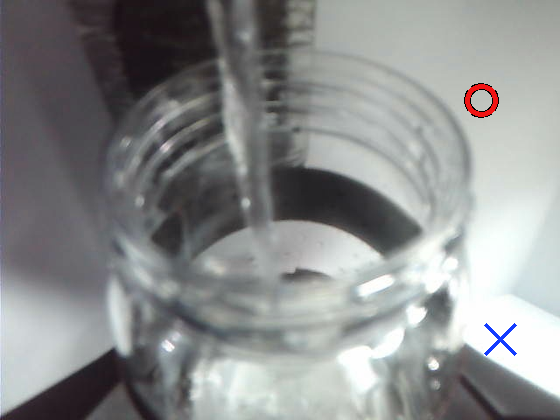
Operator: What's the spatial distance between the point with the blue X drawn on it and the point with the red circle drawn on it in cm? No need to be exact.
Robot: 13
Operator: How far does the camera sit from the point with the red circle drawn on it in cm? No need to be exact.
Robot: 15
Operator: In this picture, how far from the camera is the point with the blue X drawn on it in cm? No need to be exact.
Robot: 21
